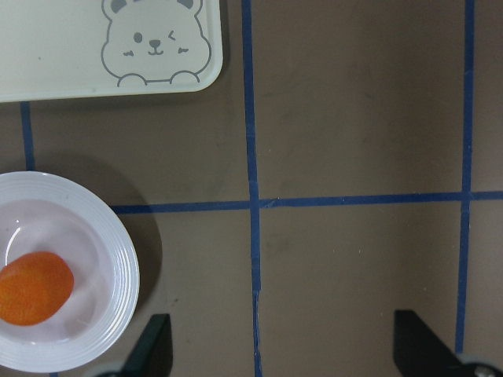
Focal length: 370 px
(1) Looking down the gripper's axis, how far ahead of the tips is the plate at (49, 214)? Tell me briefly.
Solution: 9.3 inches more.
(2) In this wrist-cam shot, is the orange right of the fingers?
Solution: no
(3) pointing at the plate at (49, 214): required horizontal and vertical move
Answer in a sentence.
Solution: Adjust 9.1 inches left and 0.2 inches up.
